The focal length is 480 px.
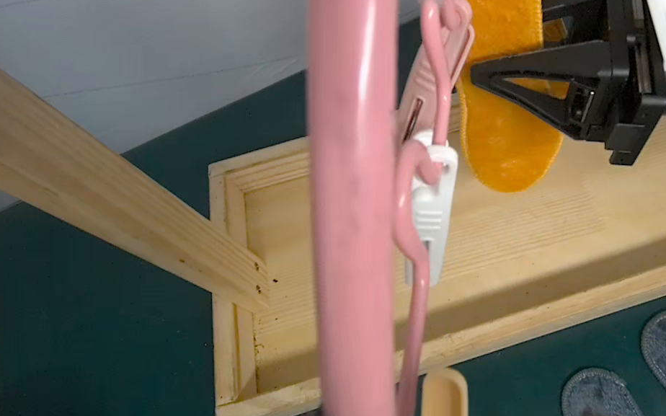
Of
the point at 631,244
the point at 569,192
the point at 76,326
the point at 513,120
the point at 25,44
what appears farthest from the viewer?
the point at 76,326

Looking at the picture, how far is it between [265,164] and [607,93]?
0.378 m

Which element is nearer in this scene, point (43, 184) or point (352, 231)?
point (352, 231)

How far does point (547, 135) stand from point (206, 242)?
277 mm

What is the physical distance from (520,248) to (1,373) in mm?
521

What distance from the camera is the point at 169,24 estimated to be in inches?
20.28

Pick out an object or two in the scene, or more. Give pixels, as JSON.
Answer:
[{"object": "pink hanger", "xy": [352, 53]}]

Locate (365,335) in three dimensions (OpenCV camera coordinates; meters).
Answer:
(0.005, 0.016, 0.069)

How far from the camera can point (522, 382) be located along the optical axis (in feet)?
1.371

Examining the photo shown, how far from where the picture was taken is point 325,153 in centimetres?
6.2

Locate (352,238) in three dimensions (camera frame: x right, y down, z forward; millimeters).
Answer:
(3, 4, 64)

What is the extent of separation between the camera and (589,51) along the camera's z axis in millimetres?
212

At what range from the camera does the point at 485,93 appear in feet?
0.848

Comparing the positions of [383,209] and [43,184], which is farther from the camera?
[43,184]

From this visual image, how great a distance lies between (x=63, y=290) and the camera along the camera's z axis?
0.601 metres

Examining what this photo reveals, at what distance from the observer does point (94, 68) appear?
21.26 inches

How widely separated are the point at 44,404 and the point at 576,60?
560 mm

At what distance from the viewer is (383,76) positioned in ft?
0.196
